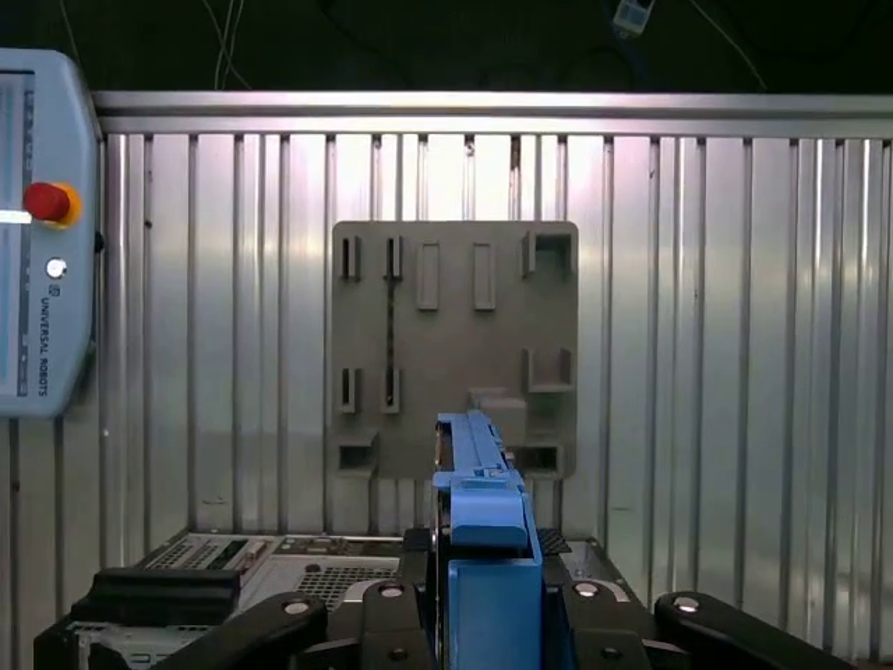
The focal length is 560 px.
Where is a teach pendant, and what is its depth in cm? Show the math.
Position in the image: (42, 237)
Endpoints: (50, 50), (50, 418)
Size in the image = 418 − 50 = 368 px
True size ≈ 29.4 cm
Depth = focal length × true size ÷ size in the image = 560 × 29.4 ÷ 368 = 44.7 cm
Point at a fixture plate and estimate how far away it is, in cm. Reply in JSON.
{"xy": [455, 351], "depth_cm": 46.9}
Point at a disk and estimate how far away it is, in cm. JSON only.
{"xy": [482, 487], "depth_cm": 14.1}
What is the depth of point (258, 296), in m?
0.483
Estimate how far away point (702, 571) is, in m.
0.478
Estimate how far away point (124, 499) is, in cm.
48.5
